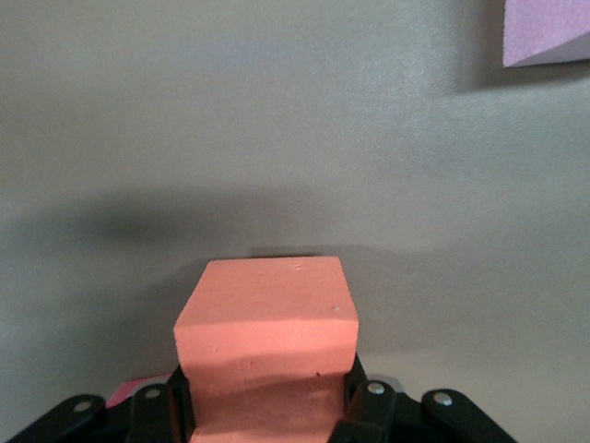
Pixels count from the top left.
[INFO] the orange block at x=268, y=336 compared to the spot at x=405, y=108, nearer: orange block at x=268, y=336
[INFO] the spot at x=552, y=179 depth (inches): 7
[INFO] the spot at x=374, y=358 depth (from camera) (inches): 8
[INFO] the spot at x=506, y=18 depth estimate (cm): 17
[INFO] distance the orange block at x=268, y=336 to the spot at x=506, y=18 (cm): 18
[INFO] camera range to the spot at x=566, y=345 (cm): 20
